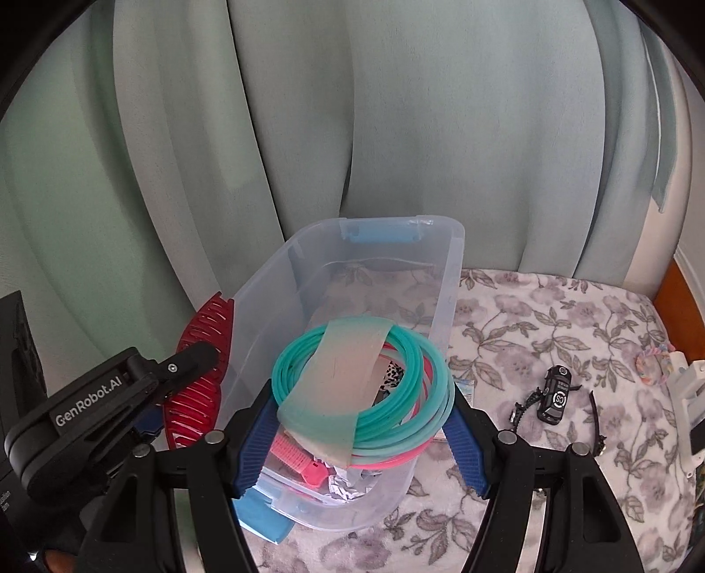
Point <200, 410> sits 118 millimeters from the camera.
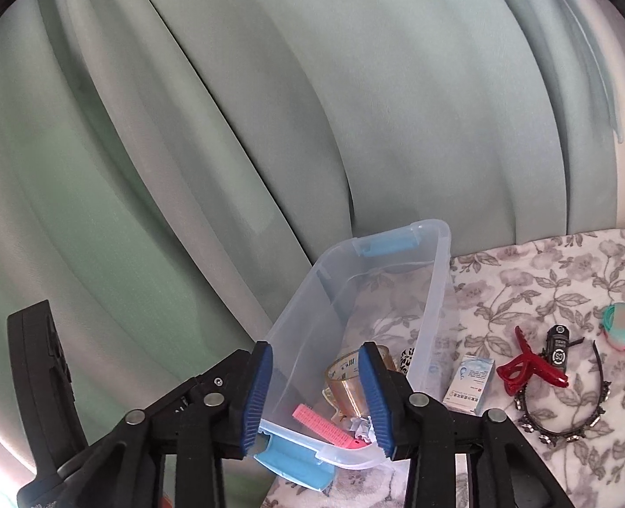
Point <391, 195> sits 420 millimeters from the camera.
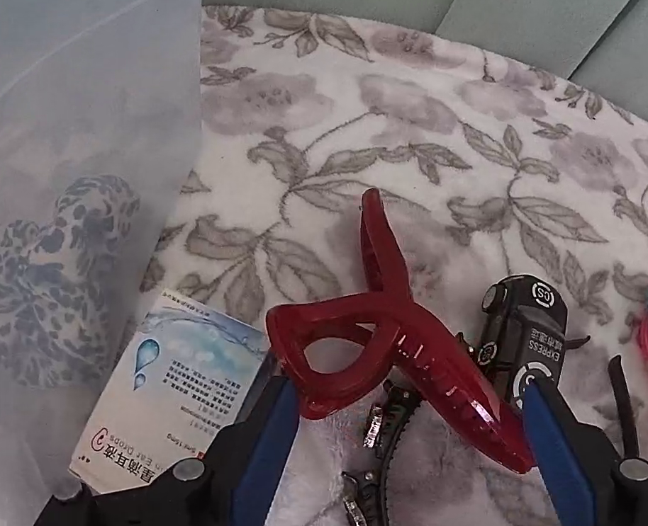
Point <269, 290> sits 178 millimeters from the camera.
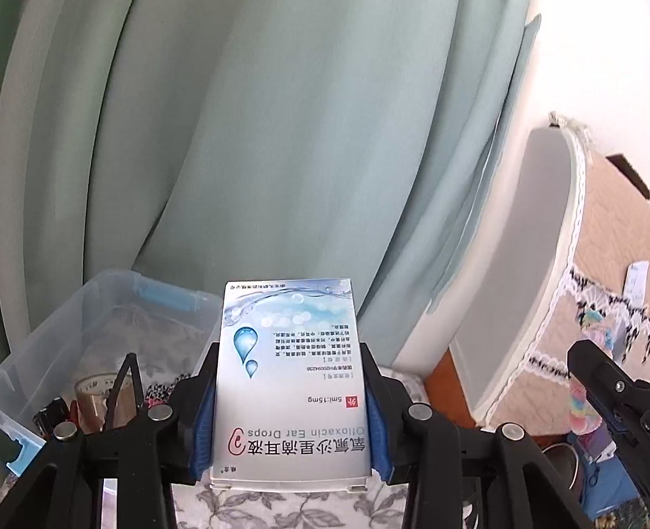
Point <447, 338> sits 636 millimeters from the camera.
